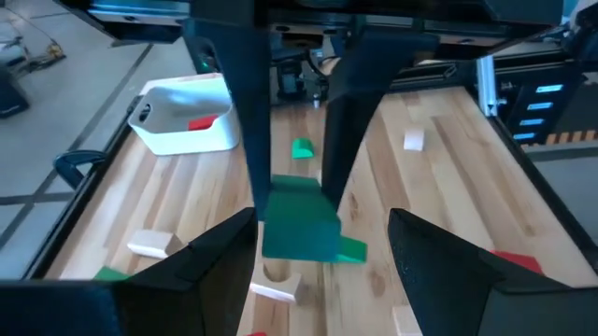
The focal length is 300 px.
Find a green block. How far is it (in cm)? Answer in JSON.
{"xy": [353, 247], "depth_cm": 40.0}
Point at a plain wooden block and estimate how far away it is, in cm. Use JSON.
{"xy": [154, 244], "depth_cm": 42.1}
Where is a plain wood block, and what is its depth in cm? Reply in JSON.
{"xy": [414, 134], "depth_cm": 52.3}
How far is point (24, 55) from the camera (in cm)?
328.3
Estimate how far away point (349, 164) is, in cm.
12.1
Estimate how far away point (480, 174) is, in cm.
46.7
